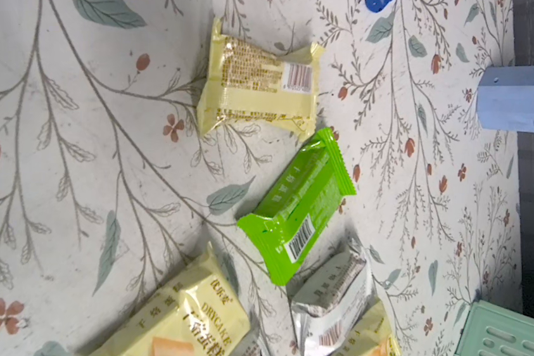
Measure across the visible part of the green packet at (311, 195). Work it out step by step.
Actual span ~ 8.1 cm
Edge pixels: (261, 253), (343, 159)
Span in pixels = sqrt((343 - 261)**2 + (253 - 159)**2) = 125 px
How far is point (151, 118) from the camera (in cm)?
20.3
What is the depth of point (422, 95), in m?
0.362
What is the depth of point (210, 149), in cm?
22.6
